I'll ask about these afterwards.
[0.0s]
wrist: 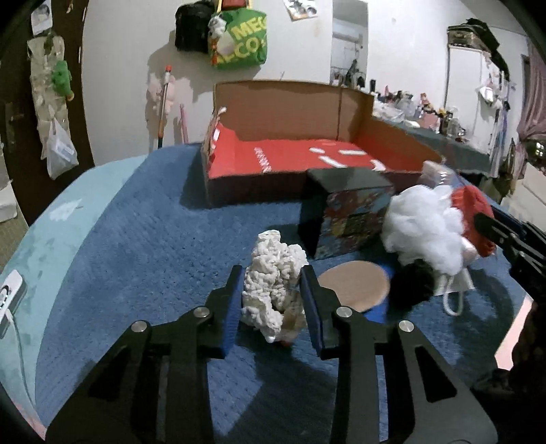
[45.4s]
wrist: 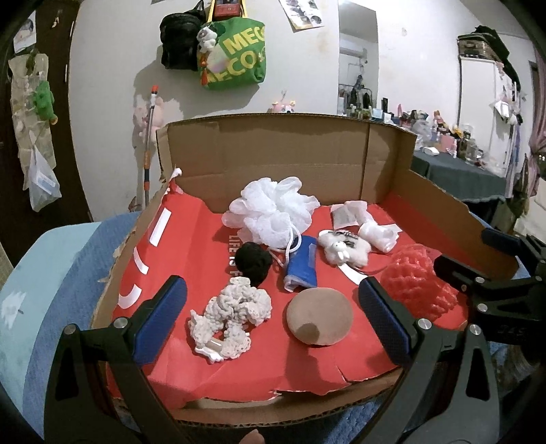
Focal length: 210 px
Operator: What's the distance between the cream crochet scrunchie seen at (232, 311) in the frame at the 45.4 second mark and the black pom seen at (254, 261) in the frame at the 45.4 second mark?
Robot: approximately 5.6 cm
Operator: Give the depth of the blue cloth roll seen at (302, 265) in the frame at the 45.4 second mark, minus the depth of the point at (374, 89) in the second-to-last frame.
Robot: -100.8 cm
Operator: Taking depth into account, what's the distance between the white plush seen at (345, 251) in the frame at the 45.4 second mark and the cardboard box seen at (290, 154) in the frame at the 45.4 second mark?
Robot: approximately 14.6 cm
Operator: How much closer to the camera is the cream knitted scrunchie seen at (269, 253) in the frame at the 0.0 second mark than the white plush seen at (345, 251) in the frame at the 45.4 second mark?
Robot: 8.8 cm
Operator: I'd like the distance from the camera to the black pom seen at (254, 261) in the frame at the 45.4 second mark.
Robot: approximately 18.1 cm
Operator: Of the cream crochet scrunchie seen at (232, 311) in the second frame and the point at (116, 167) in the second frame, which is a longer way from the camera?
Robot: the point at (116, 167) in the second frame
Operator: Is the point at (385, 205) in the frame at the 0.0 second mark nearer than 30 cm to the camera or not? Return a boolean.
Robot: true
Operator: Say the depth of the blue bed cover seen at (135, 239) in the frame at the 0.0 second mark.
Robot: approximately 17.9 cm
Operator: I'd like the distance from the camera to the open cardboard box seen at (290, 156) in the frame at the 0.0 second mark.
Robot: approximately 36.0 cm
